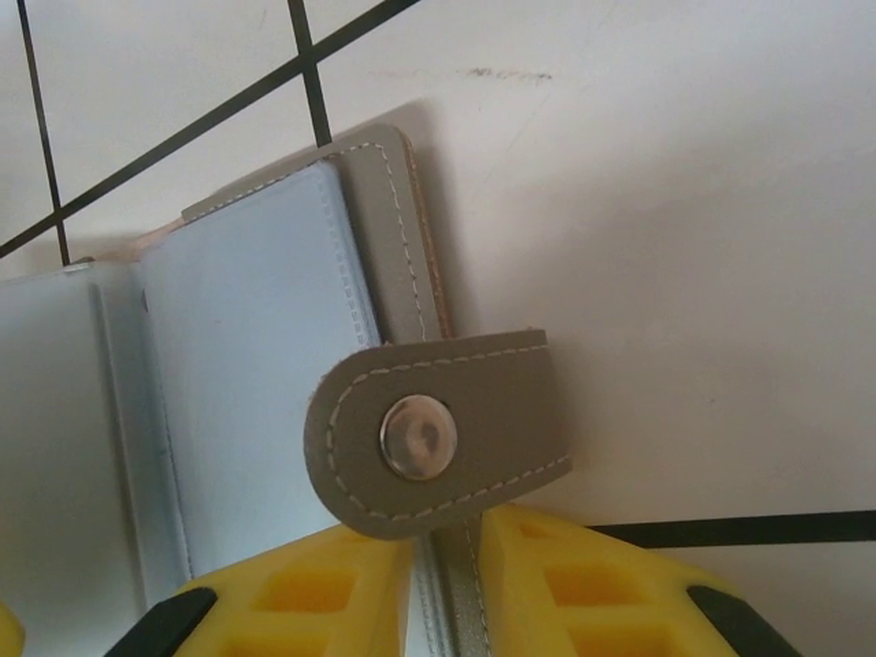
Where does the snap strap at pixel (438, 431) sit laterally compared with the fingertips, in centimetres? left by 0.2 centimeters
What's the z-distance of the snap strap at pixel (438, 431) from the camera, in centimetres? around 6.0 centimeters
